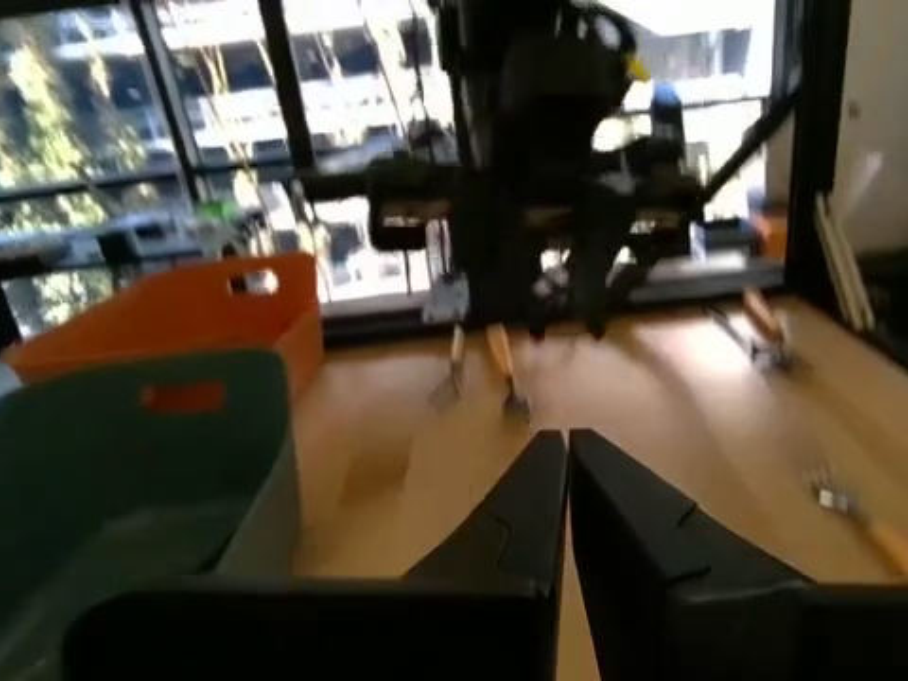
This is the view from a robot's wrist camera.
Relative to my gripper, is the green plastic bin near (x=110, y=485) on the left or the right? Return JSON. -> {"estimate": "left"}
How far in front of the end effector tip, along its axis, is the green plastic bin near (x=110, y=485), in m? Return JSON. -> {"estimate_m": 0.271}
